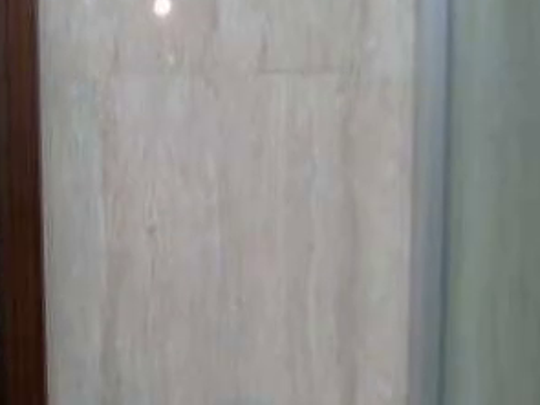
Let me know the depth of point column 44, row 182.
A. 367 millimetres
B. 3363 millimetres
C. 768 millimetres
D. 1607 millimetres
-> C
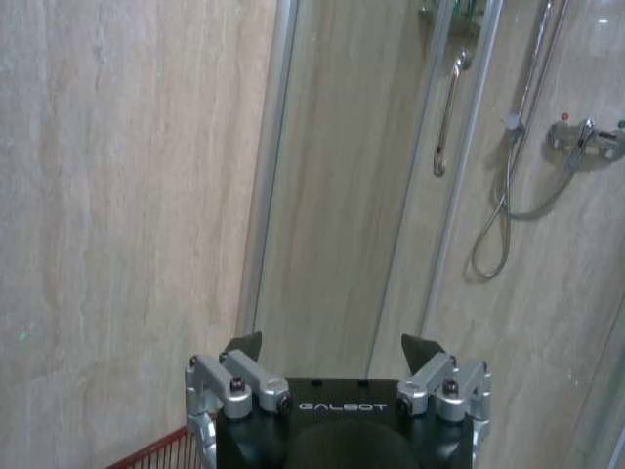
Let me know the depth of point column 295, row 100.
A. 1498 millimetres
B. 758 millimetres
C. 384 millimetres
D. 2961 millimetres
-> B
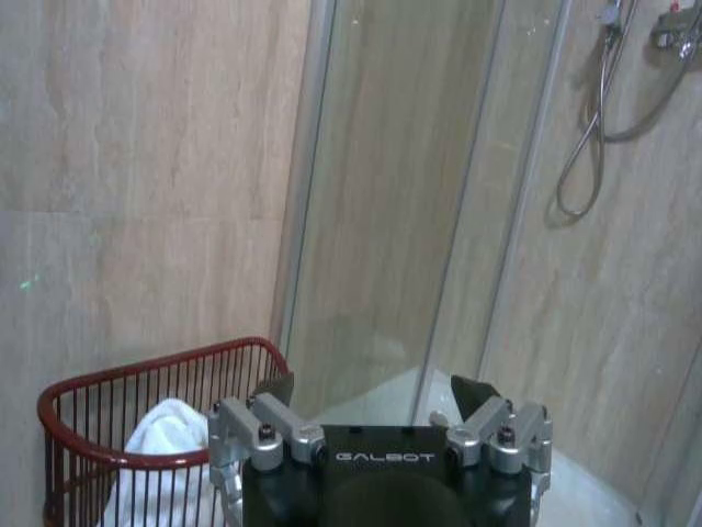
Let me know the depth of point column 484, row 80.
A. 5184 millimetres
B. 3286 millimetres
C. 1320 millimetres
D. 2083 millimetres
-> C
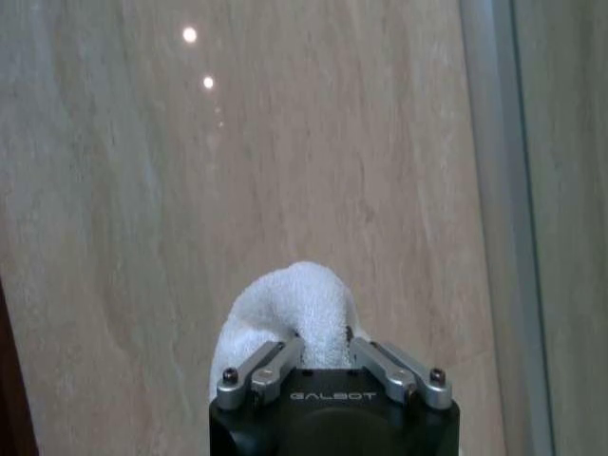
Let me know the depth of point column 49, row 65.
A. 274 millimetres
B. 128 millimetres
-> A
